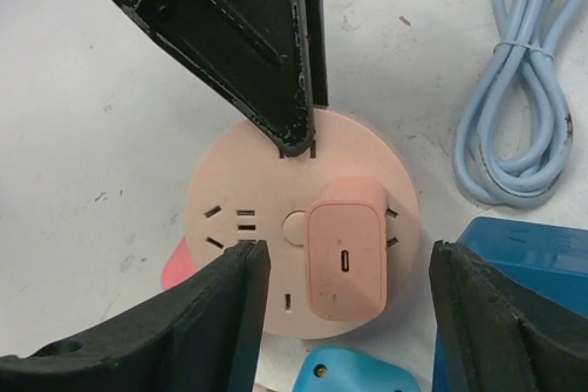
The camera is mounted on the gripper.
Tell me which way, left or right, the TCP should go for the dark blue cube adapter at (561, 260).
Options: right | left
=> right
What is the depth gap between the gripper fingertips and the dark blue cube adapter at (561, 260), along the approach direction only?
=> 0.8 cm
